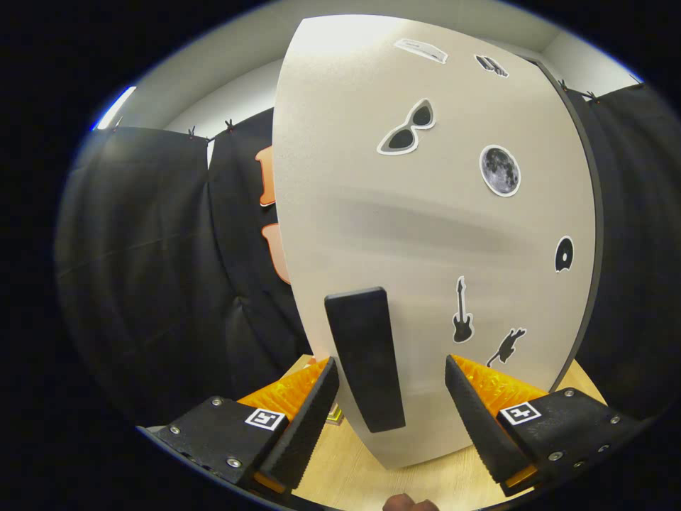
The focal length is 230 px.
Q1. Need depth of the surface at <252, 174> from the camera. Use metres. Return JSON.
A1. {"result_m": 0.804}

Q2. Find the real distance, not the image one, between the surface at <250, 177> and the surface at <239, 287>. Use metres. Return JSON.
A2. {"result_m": 0.494}

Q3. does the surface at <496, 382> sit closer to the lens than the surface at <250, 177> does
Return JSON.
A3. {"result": true}

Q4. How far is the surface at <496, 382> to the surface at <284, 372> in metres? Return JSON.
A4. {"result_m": 1.035}

